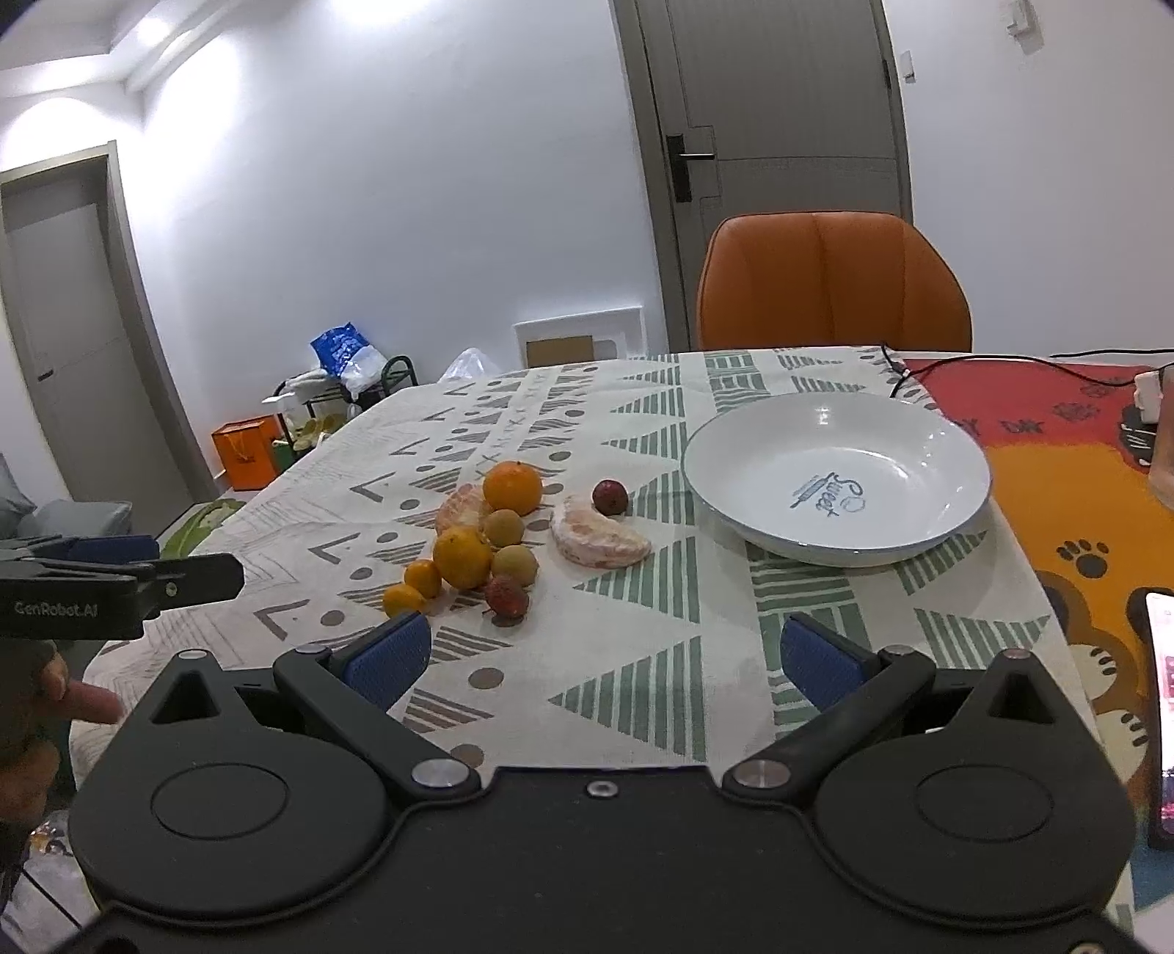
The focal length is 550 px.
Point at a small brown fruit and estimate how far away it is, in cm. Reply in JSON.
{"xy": [507, 597], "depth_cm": 29.3}
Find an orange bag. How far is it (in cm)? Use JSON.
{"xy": [242, 442], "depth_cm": 220.1}
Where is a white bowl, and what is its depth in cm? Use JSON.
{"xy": [821, 478], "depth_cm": 36.2}
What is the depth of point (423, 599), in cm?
31.0
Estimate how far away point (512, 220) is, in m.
1.699
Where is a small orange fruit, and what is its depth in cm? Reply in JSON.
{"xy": [511, 485], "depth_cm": 38.5}
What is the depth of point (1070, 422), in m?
0.383
